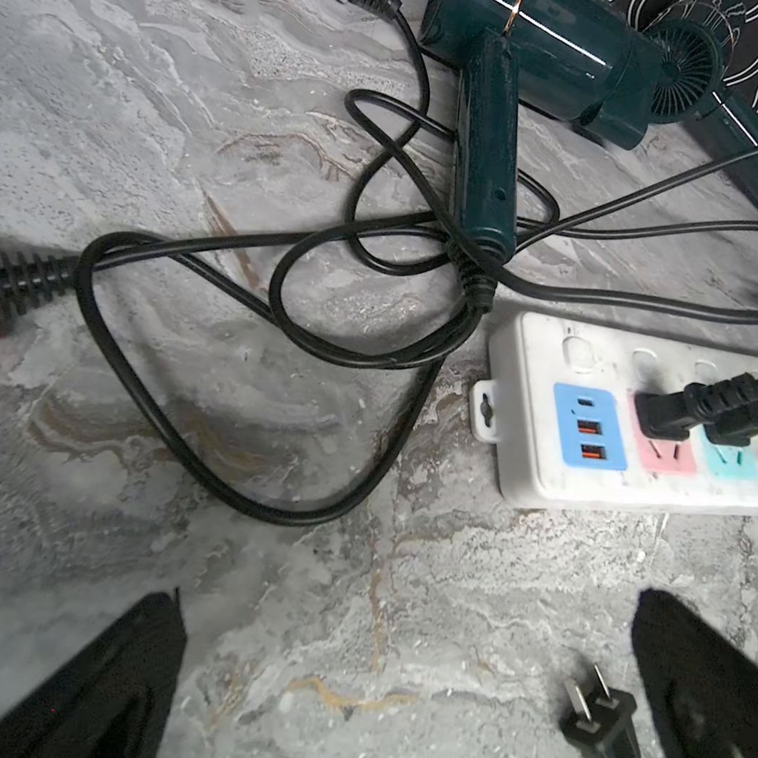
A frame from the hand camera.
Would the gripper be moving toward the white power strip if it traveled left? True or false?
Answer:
false
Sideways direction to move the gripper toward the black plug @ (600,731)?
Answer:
right
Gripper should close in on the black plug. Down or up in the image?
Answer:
down
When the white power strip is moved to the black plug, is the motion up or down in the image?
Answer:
down
